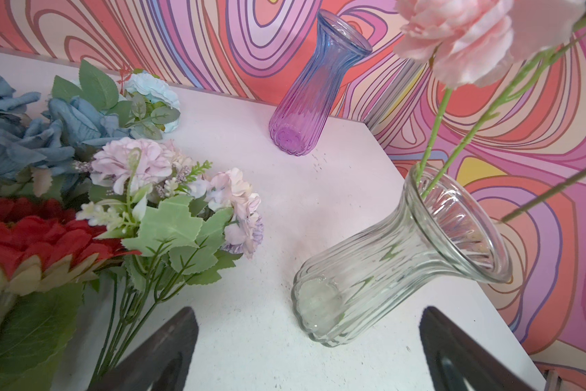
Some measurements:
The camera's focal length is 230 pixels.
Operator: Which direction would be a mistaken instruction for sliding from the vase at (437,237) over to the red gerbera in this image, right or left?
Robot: right
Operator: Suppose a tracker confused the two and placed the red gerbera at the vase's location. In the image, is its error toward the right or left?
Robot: right
